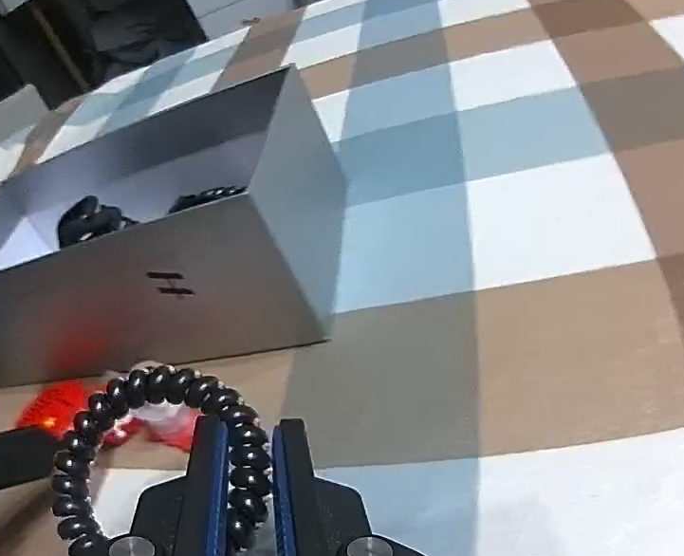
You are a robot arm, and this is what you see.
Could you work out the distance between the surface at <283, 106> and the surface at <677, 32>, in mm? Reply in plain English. That's roughly 233mm.
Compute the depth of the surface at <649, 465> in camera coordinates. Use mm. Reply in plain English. 128mm.
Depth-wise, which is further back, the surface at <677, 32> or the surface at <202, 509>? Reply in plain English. The surface at <677, 32> is further.
